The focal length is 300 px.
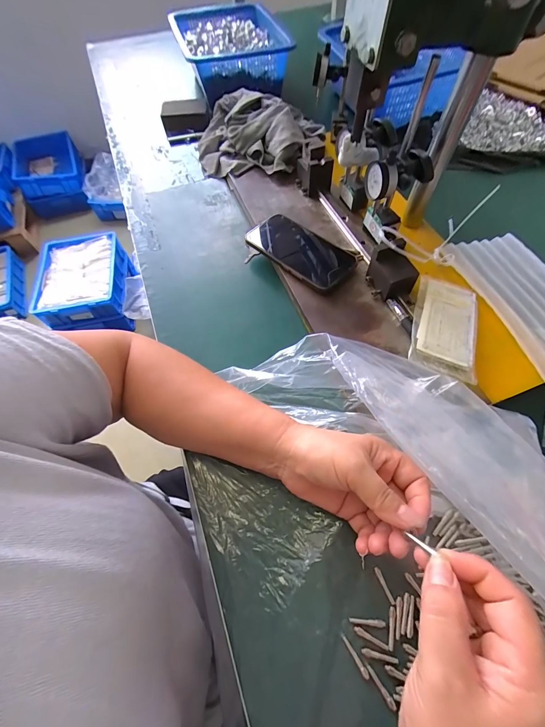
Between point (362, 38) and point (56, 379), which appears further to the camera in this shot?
point (362, 38)

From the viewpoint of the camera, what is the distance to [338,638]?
0.786 ft

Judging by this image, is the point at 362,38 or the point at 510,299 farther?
the point at 510,299

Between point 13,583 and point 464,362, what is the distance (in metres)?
0.389

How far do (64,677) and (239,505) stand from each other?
0.167 metres

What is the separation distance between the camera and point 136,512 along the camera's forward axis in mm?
230

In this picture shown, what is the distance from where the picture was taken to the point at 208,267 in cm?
47.6

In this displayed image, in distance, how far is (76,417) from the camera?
24.6 centimetres

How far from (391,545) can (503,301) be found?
336mm

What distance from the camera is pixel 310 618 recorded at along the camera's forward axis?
24.7 centimetres

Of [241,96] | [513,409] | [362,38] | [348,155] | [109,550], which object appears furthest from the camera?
[241,96]

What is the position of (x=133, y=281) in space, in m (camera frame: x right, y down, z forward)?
(-0.533, -0.313, 1.207)

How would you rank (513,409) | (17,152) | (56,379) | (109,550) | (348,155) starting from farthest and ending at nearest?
(17,152) → (348,155) → (513,409) → (56,379) → (109,550)

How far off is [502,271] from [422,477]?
35.5 centimetres

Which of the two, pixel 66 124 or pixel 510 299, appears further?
pixel 66 124

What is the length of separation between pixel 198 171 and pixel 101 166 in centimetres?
171.7

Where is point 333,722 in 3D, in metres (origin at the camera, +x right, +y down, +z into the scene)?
(0.047, 0.271, 0.216)

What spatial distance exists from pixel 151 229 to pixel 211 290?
18.4 centimetres

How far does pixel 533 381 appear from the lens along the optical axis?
1.075ft

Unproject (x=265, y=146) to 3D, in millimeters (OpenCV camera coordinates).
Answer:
(-9, -382, 552)

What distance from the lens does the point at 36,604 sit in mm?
148

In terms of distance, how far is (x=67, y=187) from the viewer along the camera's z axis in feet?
6.372

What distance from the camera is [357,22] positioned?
27.1 cm
